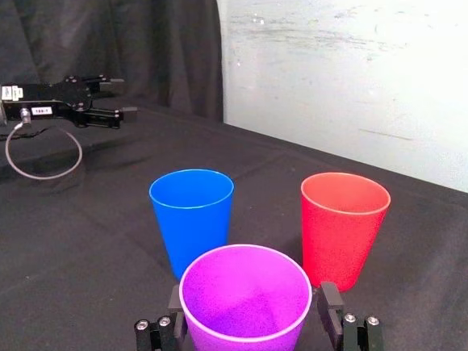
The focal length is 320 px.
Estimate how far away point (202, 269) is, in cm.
17.3
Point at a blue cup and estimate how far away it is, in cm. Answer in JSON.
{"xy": [190, 211], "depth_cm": 21.6}
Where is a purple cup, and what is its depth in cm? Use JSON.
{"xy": [246, 307], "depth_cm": 19.1}
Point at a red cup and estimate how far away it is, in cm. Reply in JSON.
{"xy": [344, 228], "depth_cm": 21.6}
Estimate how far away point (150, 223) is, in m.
0.346
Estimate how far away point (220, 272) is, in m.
0.180
